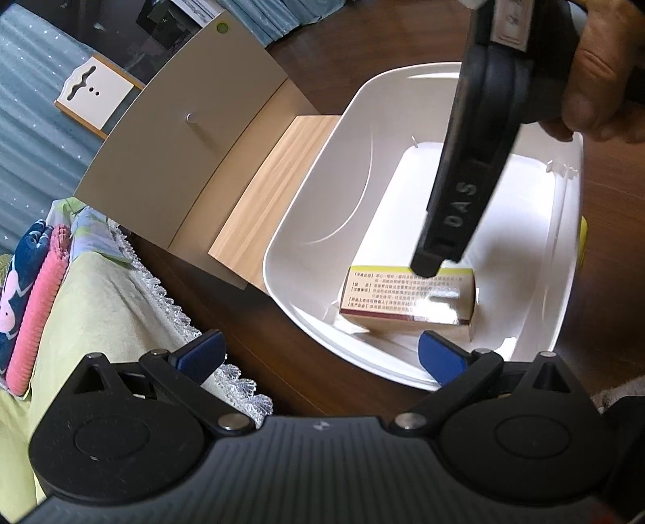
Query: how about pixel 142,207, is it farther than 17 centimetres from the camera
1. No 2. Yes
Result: 2
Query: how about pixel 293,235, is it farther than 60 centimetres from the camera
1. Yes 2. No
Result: 2
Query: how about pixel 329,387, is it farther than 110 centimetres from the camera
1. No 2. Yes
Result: 1
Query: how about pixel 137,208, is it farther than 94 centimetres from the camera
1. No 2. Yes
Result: 1
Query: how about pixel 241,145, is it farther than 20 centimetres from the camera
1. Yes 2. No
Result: 1
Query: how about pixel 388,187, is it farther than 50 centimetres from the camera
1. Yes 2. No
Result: 2
